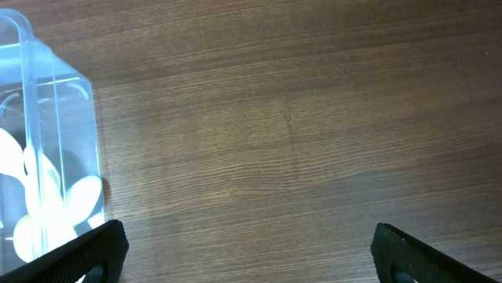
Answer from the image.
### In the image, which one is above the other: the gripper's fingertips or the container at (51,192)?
the container at (51,192)

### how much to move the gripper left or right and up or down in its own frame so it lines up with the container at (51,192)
left 7.5 inches, down 2.9 inches

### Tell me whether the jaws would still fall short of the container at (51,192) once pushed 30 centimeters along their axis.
no

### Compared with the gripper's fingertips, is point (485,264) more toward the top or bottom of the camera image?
bottom

